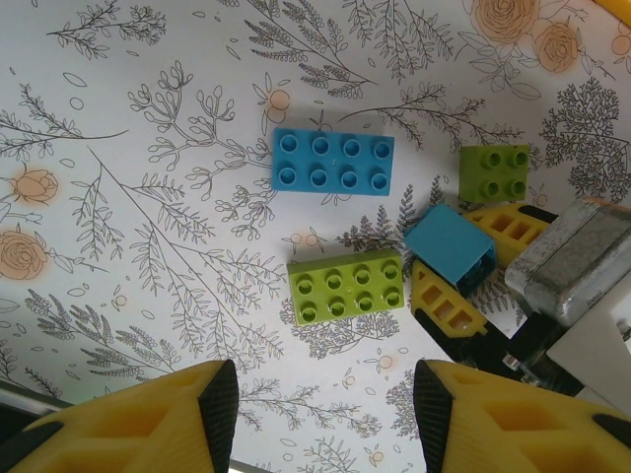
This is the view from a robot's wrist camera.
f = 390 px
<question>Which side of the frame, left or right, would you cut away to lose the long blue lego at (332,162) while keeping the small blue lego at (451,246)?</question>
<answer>left</answer>
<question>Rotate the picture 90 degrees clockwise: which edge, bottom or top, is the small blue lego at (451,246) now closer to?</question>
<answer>bottom</answer>
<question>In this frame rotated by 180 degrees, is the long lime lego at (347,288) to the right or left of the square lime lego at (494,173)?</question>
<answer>right</answer>
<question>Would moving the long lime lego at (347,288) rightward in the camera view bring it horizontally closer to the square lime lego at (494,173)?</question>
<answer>yes</answer>
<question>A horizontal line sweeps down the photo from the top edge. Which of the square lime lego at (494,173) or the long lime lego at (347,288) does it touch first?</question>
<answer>the square lime lego</answer>
